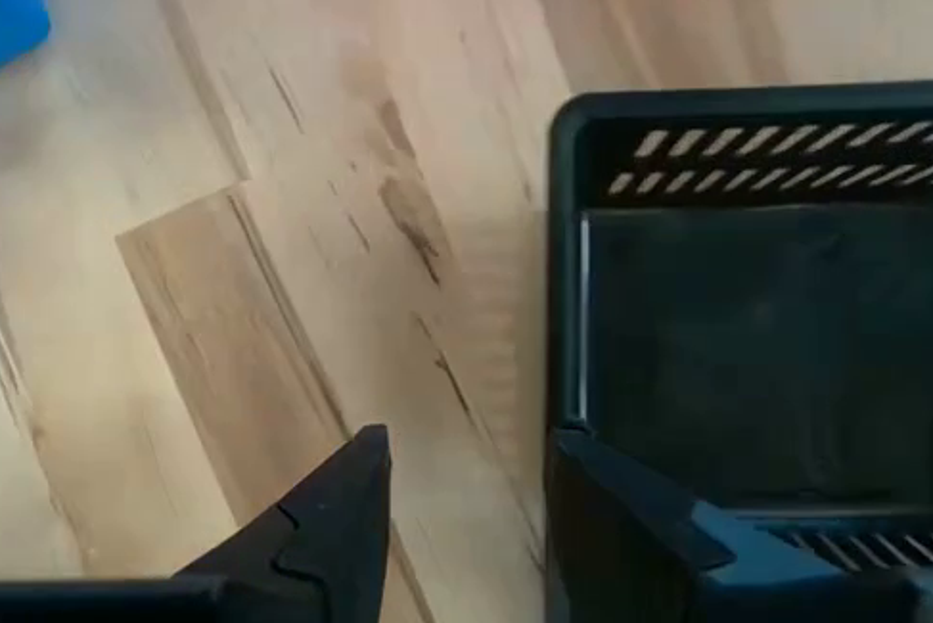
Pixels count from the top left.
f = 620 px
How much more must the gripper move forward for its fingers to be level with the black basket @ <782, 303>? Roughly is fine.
6 centimetres
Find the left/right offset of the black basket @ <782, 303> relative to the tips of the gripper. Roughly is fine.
right 9 centimetres
